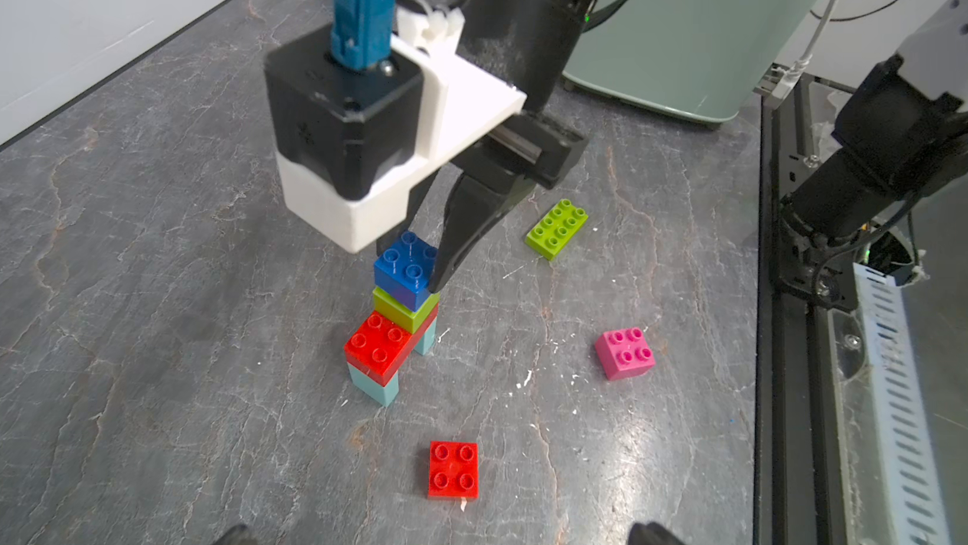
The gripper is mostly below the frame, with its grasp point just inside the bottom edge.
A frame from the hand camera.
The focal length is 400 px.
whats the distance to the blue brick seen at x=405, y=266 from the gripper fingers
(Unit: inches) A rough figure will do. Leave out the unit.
6
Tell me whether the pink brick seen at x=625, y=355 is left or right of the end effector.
right
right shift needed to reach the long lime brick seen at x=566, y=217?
yes
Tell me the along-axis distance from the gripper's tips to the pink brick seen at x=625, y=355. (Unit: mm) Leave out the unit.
195
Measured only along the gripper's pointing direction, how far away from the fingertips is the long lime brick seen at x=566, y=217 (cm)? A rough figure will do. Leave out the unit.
32
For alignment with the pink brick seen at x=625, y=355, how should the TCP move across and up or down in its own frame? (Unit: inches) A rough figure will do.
right 6, down 3
